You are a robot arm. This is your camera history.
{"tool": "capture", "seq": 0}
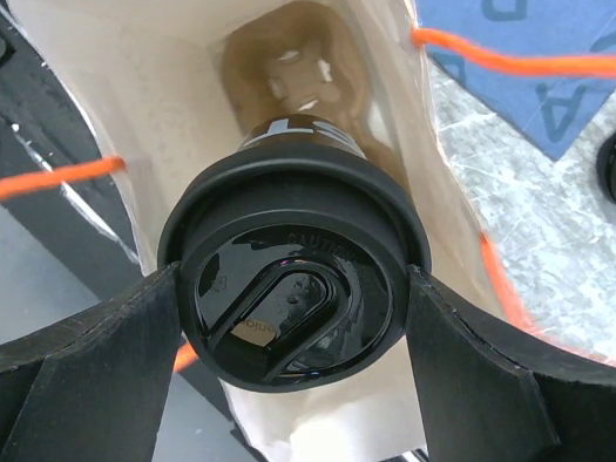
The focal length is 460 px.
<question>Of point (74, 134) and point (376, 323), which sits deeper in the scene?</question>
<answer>point (74, 134)</answer>
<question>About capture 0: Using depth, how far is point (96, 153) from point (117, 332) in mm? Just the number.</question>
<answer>360</answer>
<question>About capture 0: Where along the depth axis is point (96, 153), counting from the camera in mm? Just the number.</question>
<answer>413</answer>
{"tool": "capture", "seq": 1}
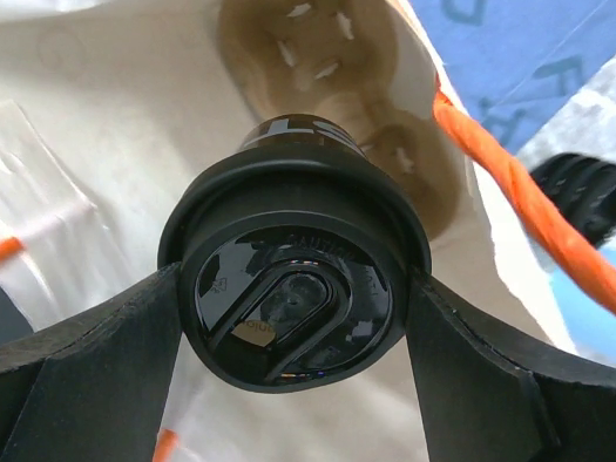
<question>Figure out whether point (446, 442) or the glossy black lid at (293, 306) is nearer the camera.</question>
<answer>point (446, 442)</answer>
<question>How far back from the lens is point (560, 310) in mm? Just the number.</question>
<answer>470</answer>
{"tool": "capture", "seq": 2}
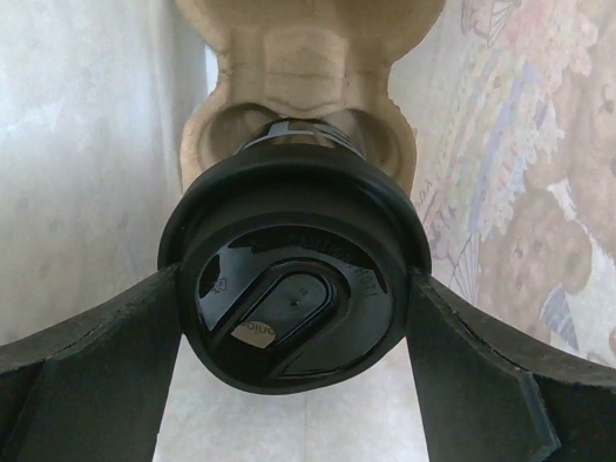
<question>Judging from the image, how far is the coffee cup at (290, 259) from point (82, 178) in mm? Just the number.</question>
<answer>140</answer>
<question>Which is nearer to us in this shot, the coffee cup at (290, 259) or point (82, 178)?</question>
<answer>coffee cup at (290, 259)</answer>
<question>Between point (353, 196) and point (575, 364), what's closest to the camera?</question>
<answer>point (575, 364)</answer>
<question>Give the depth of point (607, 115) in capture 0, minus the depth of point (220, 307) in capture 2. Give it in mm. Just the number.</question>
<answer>298</answer>
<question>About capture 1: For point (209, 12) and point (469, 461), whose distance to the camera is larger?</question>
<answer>point (209, 12)</answer>
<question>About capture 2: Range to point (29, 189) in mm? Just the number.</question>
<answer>214</answer>
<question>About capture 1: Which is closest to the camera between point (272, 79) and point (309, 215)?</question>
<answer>point (309, 215)</answer>
